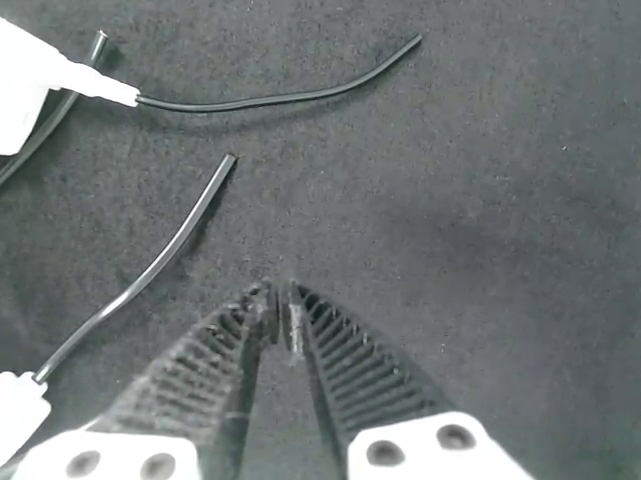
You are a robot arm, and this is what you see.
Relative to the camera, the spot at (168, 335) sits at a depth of twenty centimetres.
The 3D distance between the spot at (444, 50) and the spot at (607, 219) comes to eleven centimetres.
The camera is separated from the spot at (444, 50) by twenty centimetres.
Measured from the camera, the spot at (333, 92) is twenty centimetres away.
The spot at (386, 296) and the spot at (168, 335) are ten centimetres apart.
